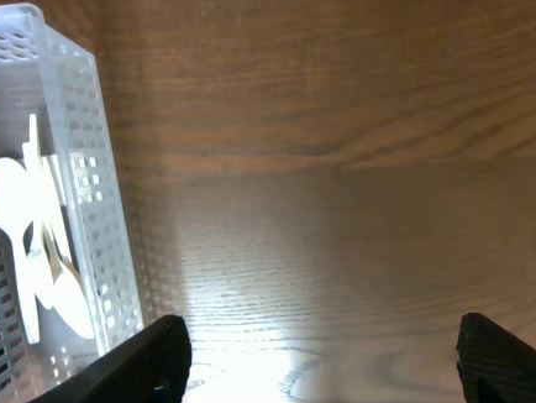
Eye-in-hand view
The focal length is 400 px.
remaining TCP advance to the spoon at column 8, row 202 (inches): 9.3
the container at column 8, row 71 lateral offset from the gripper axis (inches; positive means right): -10.3
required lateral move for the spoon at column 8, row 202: left
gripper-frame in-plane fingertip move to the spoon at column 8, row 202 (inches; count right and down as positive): -10.5, 2.8
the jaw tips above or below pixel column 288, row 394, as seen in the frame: above
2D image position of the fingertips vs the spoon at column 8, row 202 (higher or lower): lower
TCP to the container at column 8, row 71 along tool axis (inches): 10.8
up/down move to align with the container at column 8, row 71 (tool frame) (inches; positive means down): -1.2
